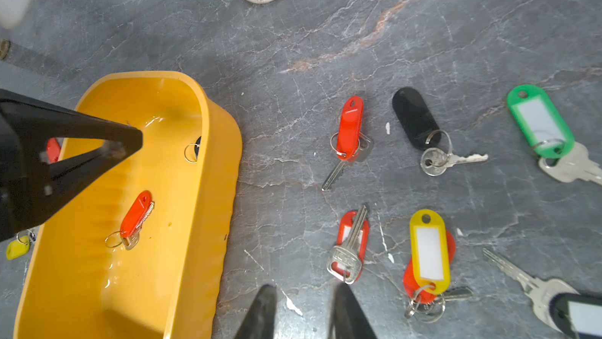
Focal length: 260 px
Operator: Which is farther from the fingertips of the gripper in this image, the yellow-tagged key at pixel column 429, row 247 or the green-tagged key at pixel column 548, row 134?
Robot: The green-tagged key
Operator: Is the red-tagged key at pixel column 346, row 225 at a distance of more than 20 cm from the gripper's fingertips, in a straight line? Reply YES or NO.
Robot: NO
